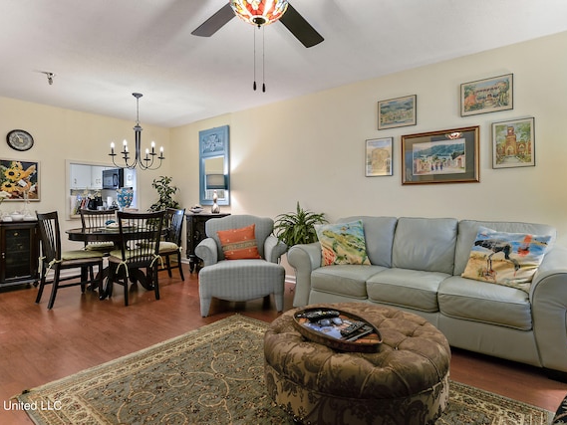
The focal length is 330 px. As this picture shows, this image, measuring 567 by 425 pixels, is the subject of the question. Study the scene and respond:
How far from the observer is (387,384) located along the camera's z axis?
4.31ft

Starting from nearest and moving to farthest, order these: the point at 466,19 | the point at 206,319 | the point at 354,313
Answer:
1. the point at 354,313
2. the point at 466,19
3. the point at 206,319

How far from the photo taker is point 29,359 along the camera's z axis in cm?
236

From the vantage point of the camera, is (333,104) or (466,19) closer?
(466,19)

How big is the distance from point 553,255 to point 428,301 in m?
0.97

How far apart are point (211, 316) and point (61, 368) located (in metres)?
1.26

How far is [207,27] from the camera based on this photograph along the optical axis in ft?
7.06

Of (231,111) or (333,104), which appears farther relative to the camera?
(231,111)

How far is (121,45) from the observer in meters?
2.96

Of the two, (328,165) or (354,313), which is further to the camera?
(328,165)

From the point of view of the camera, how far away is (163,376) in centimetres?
209

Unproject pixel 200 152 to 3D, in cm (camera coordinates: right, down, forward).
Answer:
(-145, -105, 577)

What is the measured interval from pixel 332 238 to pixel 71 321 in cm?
259

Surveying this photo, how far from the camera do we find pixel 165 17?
8.27ft

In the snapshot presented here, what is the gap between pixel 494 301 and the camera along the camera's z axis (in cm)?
214

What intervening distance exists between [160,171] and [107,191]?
1.04 m

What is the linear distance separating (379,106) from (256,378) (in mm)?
3089

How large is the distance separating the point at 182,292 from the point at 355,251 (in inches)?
87.7

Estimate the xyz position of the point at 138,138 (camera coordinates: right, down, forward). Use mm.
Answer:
(-1935, -984, 4400)

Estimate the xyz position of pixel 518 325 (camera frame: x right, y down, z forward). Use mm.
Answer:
(1533, 740, 2074)

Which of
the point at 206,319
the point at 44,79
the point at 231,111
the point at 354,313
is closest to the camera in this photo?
the point at 354,313

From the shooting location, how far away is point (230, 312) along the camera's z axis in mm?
3328

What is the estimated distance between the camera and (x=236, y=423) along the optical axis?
65.0 inches
